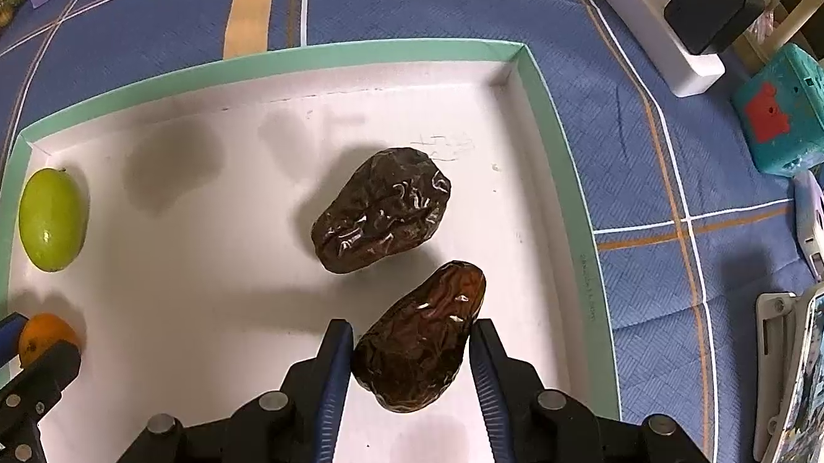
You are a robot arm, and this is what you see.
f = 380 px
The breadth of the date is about 2.9 centimeters.
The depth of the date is 10.9 centimeters.
